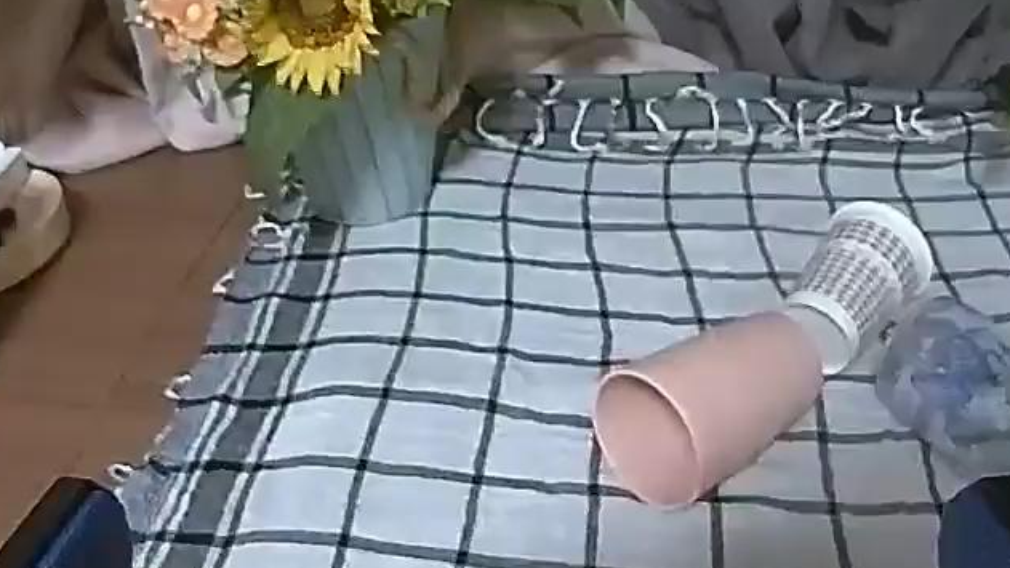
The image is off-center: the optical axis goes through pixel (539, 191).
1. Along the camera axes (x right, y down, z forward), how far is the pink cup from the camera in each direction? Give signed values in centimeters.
(6.7, 9.4, 43.2)
